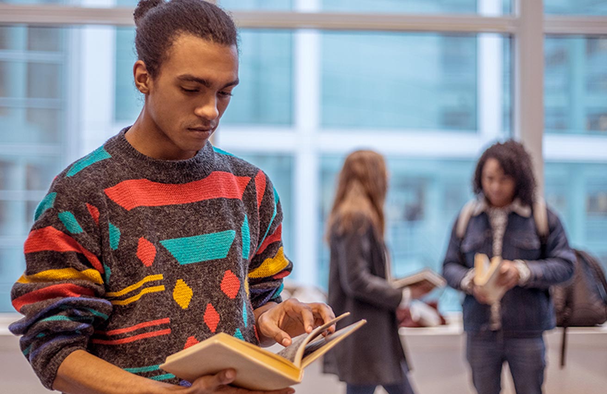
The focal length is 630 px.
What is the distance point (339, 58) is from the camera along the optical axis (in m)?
4.01

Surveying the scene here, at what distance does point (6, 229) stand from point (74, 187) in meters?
2.97

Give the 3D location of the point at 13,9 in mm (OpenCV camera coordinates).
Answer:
(-1712, -1111, 3740)

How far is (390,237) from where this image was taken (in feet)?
12.7

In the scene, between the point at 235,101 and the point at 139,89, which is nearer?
the point at 139,89

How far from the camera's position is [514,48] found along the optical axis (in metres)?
4.01

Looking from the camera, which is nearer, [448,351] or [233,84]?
[233,84]

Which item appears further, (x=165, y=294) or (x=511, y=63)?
(x=511, y=63)

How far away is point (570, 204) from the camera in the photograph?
398cm

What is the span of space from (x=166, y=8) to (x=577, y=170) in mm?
3518

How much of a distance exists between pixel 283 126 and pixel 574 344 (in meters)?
2.11

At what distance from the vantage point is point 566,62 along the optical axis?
402 centimetres

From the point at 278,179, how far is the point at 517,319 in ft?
5.78

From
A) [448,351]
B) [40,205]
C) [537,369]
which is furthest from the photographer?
[448,351]

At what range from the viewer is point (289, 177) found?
3.95 metres

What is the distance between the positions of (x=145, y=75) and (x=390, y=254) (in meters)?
2.26

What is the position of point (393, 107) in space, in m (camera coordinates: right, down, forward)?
(0.56, -0.56, 3.98)

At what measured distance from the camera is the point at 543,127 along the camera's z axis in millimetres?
3896

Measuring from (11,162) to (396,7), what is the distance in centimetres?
251

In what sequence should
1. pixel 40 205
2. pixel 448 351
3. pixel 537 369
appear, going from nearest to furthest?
1. pixel 40 205
2. pixel 537 369
3. pixel 448 351

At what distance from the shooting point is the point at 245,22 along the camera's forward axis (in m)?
3.84

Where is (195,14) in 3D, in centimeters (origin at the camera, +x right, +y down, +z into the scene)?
(-19, -32, 109)

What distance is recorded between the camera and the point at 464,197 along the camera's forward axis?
3941mm
